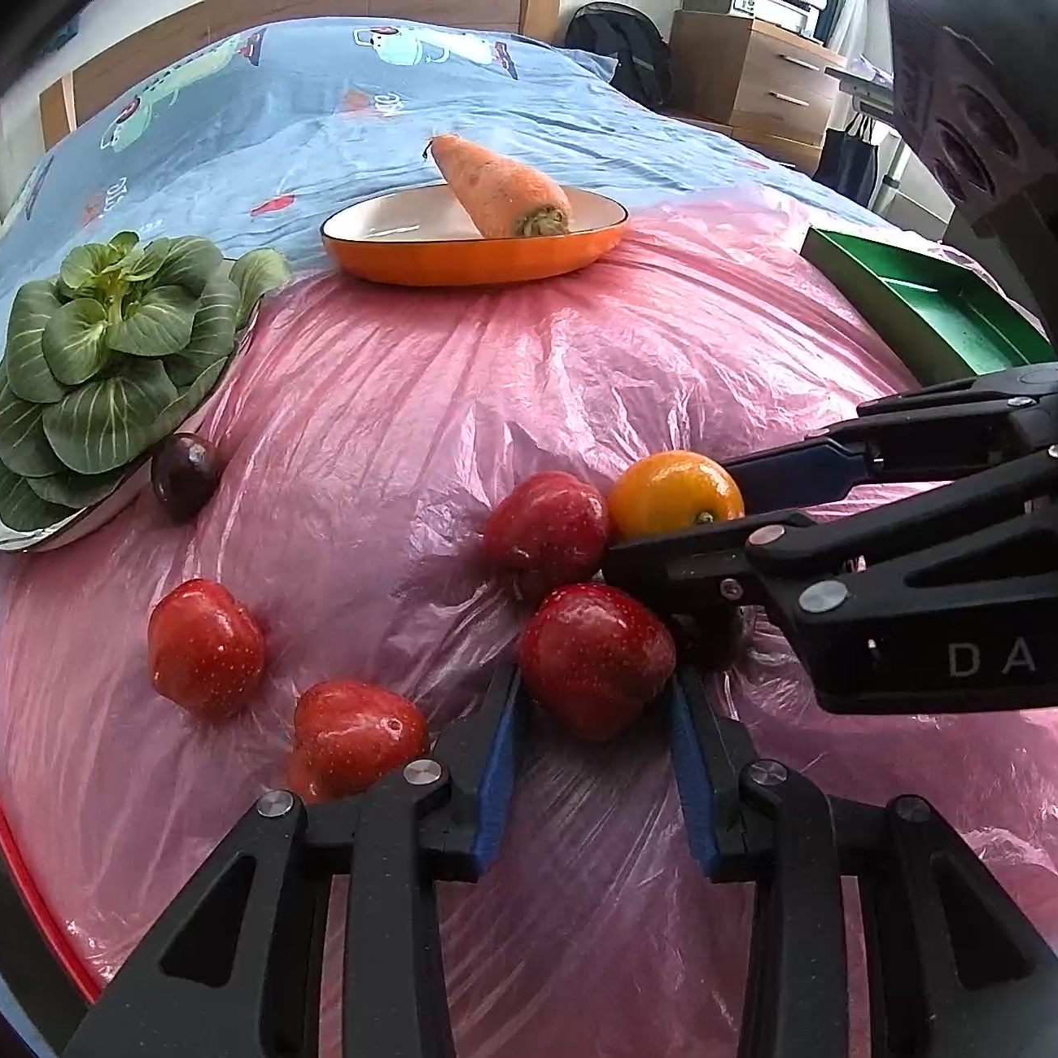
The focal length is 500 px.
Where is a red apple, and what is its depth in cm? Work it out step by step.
Pixel: (596, 655)
Endpoints: (538, 610), (646, 701)
Apparent size = sqrt((646 - 538)^2 + (701 - 610)^2) = 141 px
True size: about 3.1 cm
Distance = focal length * true size / apparent size = 500 * 3.1 / 141 = 11.0 cm
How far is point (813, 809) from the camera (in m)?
0.065
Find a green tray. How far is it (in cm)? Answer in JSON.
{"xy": [936, 313], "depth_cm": 27.9}
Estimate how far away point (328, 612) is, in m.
0.112
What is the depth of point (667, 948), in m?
0.082
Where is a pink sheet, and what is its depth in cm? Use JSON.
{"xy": [375, 417], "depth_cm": 14.6}
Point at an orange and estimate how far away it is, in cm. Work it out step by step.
Pixel: (669, 490)
Endpoints: (608, 505), (731, 478)
Apparent size = sqrt((731 - 608)^2 + (505 - 478)^2) = 126 px
True size: about 3.3 cm
Distance = focal length * true size / apparent size = 500 * 3.3 / 126 = 13.1 cm
